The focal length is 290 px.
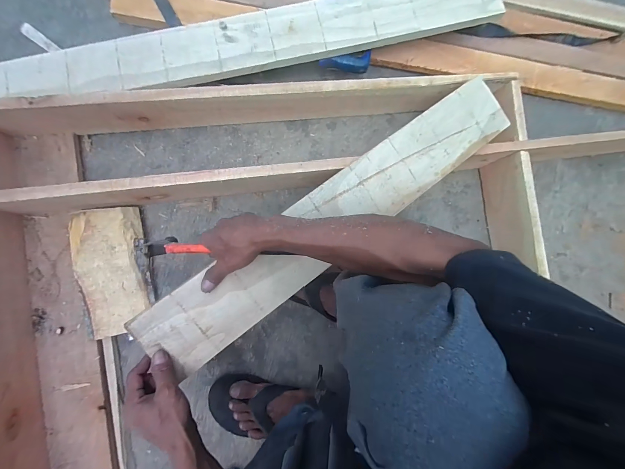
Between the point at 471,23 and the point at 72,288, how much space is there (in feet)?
2.975

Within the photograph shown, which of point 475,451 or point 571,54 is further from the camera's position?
point 571,54

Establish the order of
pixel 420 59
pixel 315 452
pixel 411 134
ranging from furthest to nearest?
pixel 420 59
pixel 411 134
pixel 315 452

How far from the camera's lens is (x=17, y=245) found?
494 millimetres

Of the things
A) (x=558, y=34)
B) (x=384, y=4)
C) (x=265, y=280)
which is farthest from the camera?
(x=558, y=34)

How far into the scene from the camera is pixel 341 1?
562 mm

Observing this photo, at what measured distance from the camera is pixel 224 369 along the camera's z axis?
574 millimetres

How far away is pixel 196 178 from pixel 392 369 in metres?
0.430

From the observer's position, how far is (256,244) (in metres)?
0.363

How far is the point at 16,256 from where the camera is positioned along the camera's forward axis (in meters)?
0.488

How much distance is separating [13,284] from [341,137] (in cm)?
65.8

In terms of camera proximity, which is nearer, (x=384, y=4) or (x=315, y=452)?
(x=315, y=452)

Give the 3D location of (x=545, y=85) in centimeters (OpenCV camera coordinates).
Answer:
(53.8, -34.5, 66.5)

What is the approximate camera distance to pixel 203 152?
23.46 inches

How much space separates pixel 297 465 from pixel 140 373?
0.822 feet

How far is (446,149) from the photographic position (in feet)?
1.698

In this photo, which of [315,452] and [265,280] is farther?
[265,280]

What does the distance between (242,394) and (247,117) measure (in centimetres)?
54.1

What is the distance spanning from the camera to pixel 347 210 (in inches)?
19.03

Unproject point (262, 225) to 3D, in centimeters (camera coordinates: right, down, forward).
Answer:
(-6.6, -1.2, 37.4)

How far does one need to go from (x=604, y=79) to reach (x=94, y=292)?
47.82 inches

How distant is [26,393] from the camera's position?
47.3 centimetres

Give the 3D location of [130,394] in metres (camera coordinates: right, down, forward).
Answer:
(-0.244, 0.214, 0.385)
